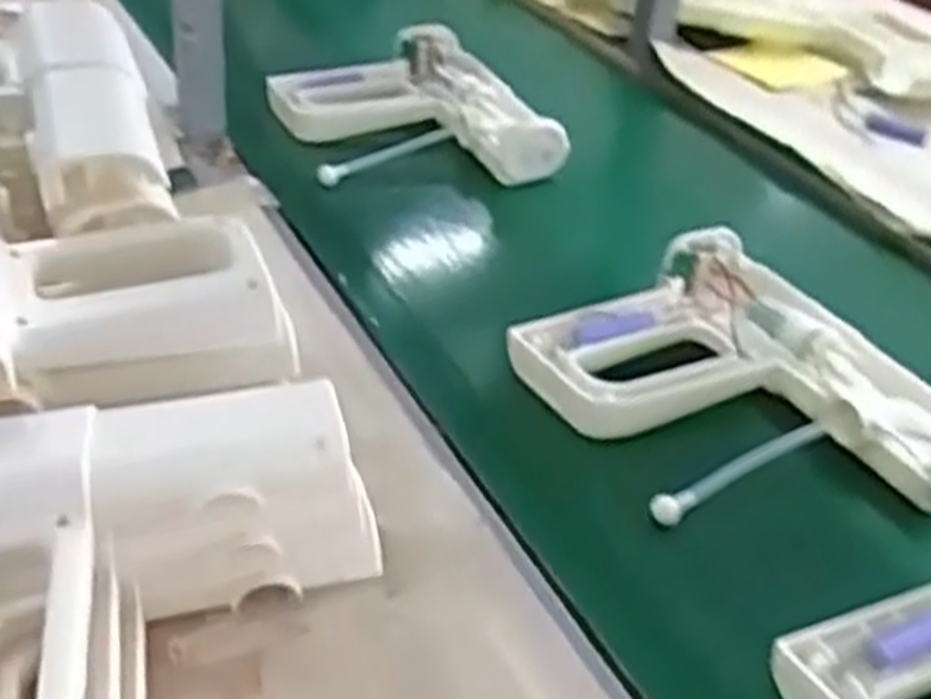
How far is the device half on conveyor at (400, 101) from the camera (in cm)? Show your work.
Endpoints: (266, 78), (570, 143)
Real span ~ 25.3 cm
Span in the image = sqrt((570 - 266)**2 + (143 - 78)**2) = 311 px
Focal length ~ 1140 px
Distance = focal length * real span / span in the image = 1140 * 25.3 / 311 = 92.7 cm
